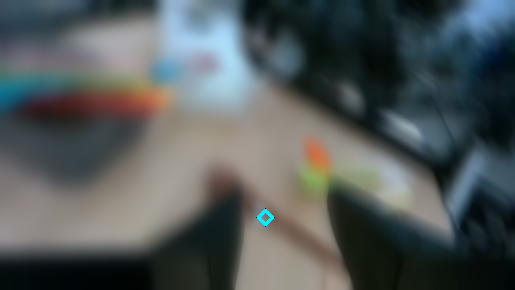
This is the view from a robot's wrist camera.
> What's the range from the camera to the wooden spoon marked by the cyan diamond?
0.305 metres
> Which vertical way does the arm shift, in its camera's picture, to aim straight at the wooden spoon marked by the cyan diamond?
down
